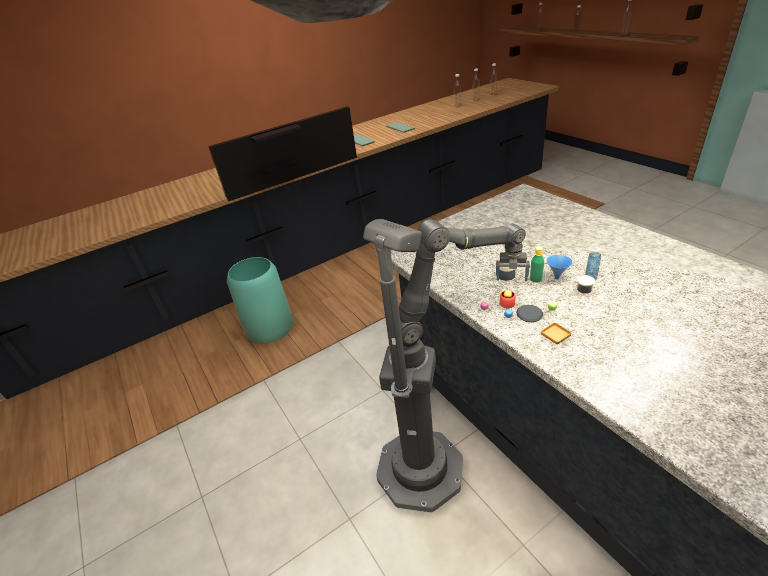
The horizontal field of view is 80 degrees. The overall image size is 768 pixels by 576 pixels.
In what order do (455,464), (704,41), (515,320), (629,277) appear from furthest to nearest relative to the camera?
(704,41)
(455,464)
(629,277)
(515,320)

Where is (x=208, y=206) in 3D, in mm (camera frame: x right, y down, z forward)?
(-1306, -607, 3405)

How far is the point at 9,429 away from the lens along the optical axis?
10.016 ft

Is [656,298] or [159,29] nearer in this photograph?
[656,298]

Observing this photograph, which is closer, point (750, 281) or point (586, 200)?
point (750, 281)

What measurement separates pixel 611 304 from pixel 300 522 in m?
1.853

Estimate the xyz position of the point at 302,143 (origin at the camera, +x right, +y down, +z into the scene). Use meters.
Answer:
(-0.640, -1.134, 3.591)

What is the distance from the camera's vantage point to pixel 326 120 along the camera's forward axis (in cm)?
361.6

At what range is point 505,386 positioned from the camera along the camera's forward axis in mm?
2224

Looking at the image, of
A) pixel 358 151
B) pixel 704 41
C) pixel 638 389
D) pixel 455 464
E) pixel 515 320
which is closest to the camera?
pixel 638 389

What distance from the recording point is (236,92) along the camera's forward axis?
5.040 m

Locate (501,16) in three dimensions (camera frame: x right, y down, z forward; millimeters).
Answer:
(1553, -3588, 6045)

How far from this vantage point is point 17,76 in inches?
157.57

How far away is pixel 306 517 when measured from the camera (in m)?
2.357

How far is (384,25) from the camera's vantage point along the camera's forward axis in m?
5.631

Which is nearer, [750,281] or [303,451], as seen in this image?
[750,281]

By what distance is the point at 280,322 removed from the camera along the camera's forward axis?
3.424 meters

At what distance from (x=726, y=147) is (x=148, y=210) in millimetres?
5252

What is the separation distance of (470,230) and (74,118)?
439.3cm

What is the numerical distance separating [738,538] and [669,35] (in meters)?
4.416

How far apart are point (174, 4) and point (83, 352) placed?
3.351 m

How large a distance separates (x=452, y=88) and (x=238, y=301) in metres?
4.923

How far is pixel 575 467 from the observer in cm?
201.1
